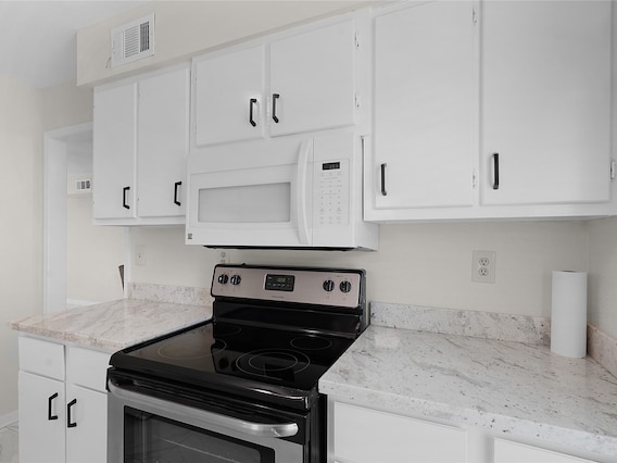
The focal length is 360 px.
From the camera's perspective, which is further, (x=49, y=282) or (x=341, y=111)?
(x=49, y=282)

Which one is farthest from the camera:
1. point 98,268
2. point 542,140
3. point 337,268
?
point 98,268

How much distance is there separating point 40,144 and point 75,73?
26.3 inches

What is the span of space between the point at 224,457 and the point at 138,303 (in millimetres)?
1288

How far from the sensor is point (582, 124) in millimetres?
1124

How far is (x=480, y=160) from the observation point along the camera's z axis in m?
1.24

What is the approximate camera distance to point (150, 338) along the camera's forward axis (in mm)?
1469

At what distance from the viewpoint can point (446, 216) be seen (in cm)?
128

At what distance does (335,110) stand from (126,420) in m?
1.35

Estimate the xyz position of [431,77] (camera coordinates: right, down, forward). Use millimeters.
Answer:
(430, -538, 1291)

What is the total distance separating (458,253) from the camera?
60.9 inches

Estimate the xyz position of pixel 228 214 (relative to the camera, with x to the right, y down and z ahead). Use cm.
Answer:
(-35, -7, 157)

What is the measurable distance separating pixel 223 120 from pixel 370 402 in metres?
1.26

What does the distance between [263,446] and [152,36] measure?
6.03 feet

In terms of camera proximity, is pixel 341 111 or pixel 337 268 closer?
pixel 341 111

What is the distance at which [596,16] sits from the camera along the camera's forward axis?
1.11 meters

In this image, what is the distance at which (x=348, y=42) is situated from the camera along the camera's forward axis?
1386 mm

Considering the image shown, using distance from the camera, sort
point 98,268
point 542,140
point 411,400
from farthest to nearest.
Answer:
point 98,268
point 542,140
point 411,400

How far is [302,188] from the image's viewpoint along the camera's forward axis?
139cm

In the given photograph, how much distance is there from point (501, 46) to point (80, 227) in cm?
638

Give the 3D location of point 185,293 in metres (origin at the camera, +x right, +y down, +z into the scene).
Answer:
(-0.72, 0.37, 2.10)

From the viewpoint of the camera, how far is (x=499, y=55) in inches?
47.6

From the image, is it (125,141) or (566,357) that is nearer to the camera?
(566,357)
